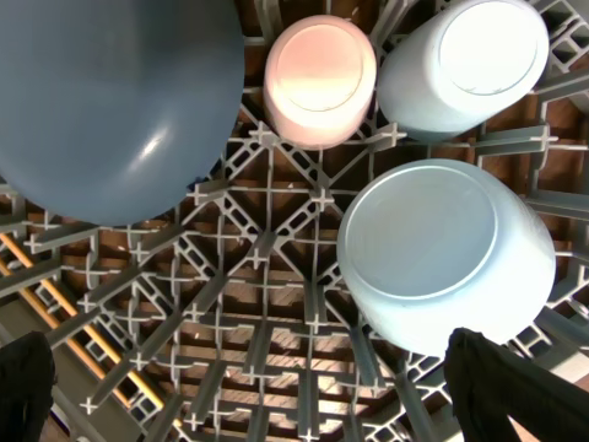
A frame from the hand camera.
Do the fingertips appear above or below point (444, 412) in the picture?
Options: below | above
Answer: above
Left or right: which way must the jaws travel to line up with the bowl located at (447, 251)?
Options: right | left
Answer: right
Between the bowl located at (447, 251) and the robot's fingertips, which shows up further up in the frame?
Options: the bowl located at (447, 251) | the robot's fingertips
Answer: the bowl located at (447, 251)
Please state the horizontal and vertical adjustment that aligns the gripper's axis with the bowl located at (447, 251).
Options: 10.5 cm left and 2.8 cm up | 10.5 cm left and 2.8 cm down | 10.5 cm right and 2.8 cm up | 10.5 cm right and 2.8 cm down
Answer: 10.5 cm right and 2.8 cm down
